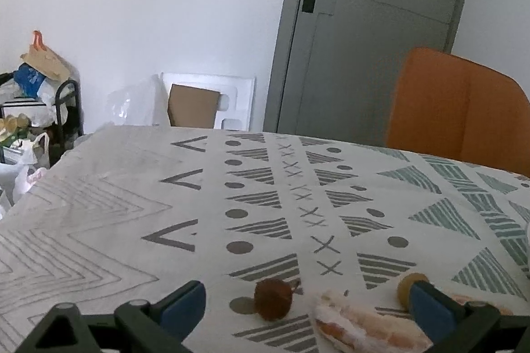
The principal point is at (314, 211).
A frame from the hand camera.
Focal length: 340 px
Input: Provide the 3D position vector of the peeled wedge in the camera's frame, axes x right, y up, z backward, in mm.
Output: (33, -71, -175)
